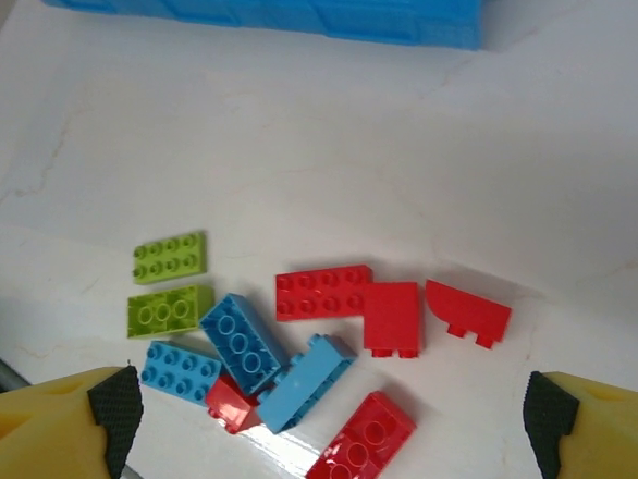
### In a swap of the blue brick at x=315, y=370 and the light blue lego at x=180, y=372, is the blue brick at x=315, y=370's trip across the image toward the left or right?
left

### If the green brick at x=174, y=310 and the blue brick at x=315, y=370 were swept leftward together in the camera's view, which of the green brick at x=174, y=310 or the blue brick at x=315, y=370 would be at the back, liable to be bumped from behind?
the blue brick

